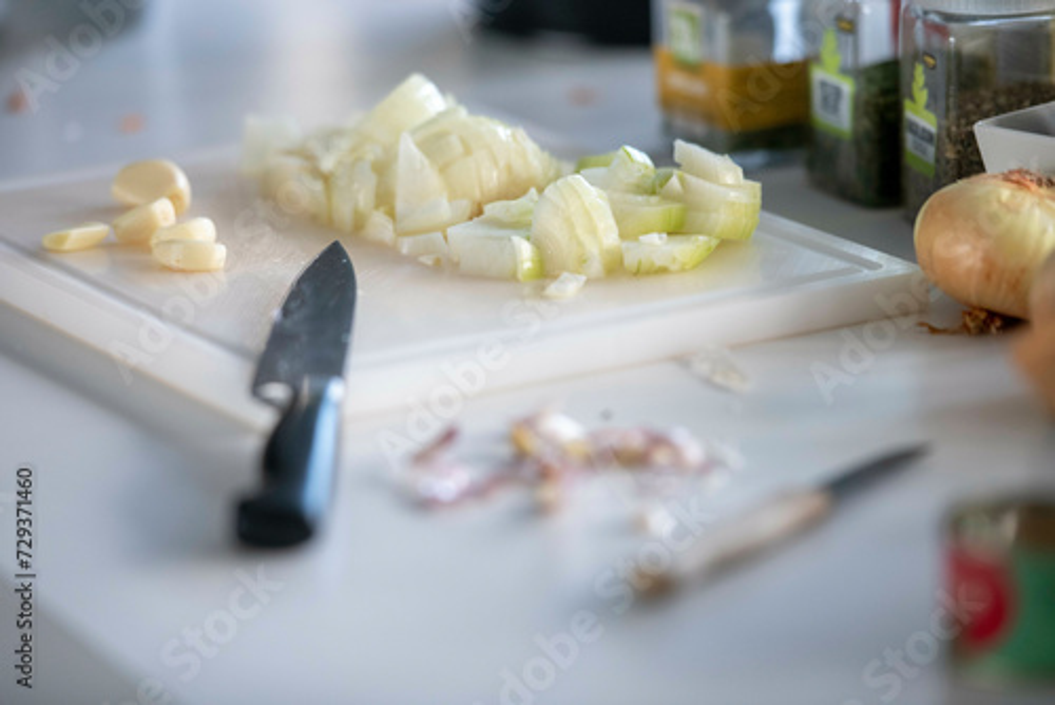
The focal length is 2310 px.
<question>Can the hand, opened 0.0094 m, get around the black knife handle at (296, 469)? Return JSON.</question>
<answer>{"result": false}</answer>
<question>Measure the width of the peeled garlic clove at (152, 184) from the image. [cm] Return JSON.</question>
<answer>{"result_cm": 1.9}</answer>
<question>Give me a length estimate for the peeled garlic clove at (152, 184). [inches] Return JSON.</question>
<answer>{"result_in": 1.3}</answer>
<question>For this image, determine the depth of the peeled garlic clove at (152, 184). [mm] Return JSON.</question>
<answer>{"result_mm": 1029}</answer>
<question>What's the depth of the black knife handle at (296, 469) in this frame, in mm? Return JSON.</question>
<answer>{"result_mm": 729}</answer>
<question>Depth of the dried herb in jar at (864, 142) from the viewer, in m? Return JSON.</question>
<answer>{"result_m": 1.048}</answer>
